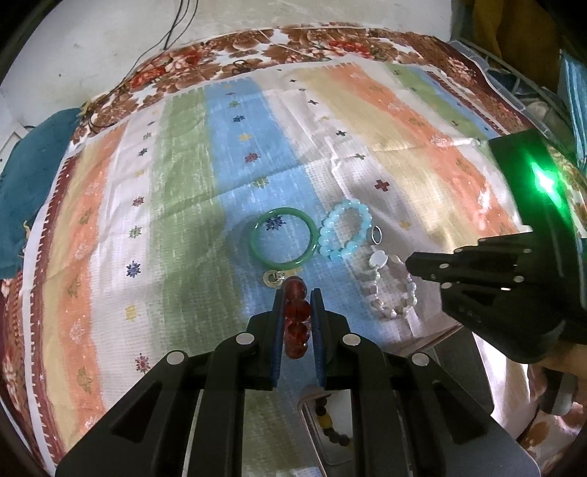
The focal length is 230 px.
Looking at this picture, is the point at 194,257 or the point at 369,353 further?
the point at 194,257

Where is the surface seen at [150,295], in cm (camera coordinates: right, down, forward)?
(-16.4, 6.0, 20.8)

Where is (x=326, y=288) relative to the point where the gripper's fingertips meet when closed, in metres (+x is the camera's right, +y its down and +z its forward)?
(0.028, 0.010, 0.085)

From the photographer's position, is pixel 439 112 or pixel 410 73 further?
pixel 410 73

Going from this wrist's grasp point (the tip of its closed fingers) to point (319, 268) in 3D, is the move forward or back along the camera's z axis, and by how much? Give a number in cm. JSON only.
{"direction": "forward", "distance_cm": 9.6}

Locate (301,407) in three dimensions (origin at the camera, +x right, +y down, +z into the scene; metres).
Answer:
(0.002, 0.103, 0.113)

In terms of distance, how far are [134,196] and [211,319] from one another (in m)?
0.237

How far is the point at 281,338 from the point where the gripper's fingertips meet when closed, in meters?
0.046

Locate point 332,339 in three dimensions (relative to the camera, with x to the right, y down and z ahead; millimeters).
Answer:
(14, 37, 80)

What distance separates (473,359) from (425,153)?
0.302m

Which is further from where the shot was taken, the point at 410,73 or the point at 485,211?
the point at 410,73

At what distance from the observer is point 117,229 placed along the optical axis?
0.250 m

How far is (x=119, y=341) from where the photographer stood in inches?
7.00

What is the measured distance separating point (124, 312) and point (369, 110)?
19.58 inches

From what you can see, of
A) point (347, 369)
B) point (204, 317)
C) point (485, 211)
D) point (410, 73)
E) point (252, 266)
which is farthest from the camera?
point (410, 73)

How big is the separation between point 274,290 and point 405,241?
0.152 meters

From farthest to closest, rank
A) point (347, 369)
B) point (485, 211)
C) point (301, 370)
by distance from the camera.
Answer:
point (485, 211) → point (301, 370) → point (347, 369)

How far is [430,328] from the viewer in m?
0.190

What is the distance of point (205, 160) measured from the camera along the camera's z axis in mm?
303

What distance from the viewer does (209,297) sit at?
0.212 metres

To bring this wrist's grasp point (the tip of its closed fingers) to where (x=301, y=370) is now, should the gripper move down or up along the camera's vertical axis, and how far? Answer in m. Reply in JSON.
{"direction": "down", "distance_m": 0.080}

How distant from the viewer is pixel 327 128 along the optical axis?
1.065 feet

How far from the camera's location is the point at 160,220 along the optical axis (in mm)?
258

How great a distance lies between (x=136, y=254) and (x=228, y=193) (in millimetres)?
145

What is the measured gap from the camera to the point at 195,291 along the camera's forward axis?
21.5 cm

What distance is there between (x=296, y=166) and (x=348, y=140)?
0.317ft

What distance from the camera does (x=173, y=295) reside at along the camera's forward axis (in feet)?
0.689
